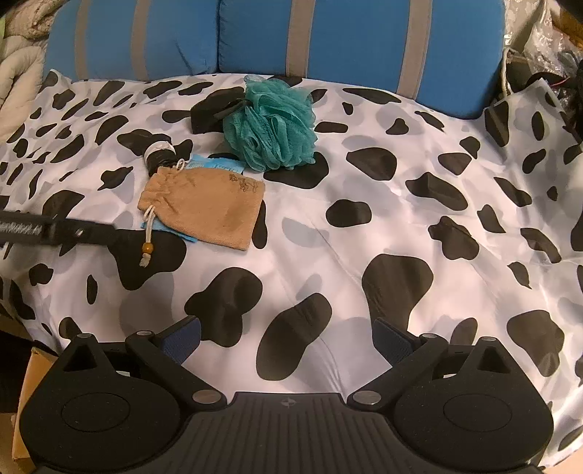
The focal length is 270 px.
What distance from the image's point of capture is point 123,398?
50 millimetres

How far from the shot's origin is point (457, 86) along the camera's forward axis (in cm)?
38.1

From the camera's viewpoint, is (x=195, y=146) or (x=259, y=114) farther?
(x=195, y=146)

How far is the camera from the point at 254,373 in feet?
0.712

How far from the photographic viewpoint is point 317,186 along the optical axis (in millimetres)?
314

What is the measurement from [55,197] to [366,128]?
500 mm

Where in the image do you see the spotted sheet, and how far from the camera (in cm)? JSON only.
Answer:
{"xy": [364, 190], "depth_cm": 30.0}

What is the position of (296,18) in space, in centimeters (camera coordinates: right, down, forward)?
(1.6, -44.7, 37.6)

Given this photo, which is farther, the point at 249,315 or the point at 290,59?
the point at 290,59

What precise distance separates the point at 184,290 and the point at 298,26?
0.503 metres

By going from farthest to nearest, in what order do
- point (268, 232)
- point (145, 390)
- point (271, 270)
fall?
point (268, 232), point (271, 270), point (145, 390)

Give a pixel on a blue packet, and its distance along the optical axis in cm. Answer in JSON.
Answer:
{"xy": [219, 164], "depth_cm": 32.6}

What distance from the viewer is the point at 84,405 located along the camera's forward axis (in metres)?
0.044

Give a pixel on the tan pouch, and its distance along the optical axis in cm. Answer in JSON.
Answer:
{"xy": [204, 206], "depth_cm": 27.4}

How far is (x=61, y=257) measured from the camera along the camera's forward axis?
10.03 inches

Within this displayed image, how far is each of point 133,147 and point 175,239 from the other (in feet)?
0.735

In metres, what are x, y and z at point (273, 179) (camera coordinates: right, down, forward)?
(-0.018, -0.089, 0.323)

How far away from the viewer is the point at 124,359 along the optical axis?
76 millimetres

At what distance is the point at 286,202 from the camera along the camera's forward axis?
0.994 ft

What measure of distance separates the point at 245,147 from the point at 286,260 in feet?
0.442
